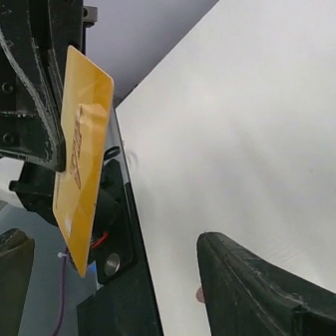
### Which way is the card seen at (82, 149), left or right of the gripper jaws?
Left.

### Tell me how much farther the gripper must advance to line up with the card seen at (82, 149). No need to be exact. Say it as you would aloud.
Twenty-nine millimetres.

